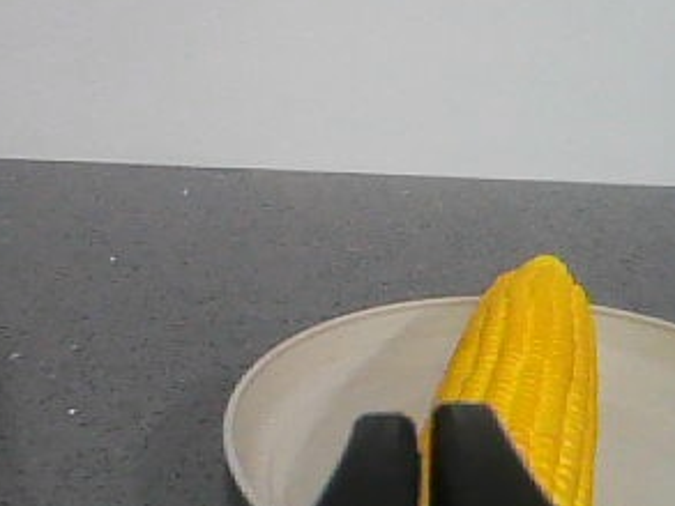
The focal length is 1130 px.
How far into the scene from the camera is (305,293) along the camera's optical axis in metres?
0.50

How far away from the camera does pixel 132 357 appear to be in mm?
444

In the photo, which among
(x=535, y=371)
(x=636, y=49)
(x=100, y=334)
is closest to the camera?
(x=535, y=371)

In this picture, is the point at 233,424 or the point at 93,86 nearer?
the point at 233,424

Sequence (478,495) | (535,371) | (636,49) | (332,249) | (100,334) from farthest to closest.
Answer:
(636,49), (332,249), (100,334), (535,371), (478,495)

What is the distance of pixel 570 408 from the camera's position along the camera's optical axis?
33.1cm

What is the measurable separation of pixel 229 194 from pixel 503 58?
18.5 cm

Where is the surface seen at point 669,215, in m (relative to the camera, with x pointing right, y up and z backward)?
(0.176, 0.020, -0.595)

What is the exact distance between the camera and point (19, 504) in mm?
358

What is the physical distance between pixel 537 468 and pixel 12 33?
0.49 metres

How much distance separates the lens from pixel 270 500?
332mm

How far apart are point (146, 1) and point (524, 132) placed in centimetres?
23.5

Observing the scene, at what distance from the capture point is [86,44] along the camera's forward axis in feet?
2.22

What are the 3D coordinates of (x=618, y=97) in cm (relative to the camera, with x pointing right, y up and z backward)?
(16.8, 9.3, -66.9)

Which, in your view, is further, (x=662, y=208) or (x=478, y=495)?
(x=662, y=208)

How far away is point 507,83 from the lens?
67.0 cm

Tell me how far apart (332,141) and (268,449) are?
1.169 ft

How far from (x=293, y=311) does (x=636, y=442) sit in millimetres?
167

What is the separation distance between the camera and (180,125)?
0.69 metres

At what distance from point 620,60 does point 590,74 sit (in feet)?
0.06

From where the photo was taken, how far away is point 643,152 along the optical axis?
2.224ft

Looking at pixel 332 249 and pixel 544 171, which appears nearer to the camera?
pixel 332 249

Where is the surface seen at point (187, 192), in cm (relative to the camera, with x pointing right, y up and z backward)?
(-7.9, 3.3, -61.3)
